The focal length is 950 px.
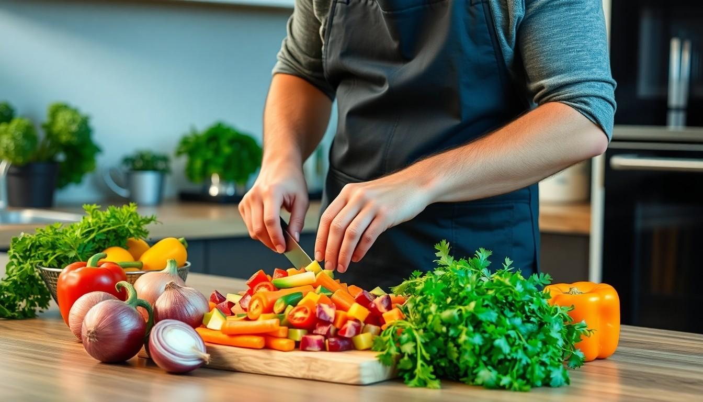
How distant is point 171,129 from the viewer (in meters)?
3.41

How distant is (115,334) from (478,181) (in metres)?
0.57

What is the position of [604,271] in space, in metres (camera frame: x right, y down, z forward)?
(0.75, 0.21, 2.79)

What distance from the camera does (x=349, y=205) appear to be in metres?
1.25

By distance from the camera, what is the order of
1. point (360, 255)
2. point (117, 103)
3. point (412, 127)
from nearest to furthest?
1. point (360, 255)
2. point (412, 127)
3. point (117, 103)

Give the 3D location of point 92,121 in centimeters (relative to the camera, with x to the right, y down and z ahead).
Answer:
(-89, -27, 323)

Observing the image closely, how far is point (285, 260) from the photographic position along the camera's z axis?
2.82 m

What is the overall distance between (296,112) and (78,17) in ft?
5.14

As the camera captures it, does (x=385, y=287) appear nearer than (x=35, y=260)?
No

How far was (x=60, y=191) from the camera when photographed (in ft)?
10.5

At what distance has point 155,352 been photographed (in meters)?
1.08

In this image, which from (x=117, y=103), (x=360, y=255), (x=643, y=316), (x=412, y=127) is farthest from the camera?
(x=117, y=103)

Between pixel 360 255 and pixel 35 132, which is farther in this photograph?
pixel 35 132

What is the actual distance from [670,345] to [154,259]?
2.52ft

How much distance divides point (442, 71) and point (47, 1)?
6.32 ft

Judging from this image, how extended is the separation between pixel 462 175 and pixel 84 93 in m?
2.14

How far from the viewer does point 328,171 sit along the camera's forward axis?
1.89 m

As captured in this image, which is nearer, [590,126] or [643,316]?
[590,126]

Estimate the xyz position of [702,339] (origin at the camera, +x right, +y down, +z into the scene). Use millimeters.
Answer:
(501, 198, 1348)

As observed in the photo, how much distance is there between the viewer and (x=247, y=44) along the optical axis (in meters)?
3.56

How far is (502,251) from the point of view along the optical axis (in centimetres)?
169

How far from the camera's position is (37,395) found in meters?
1.01

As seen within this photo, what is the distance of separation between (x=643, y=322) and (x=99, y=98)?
1910 millimetres
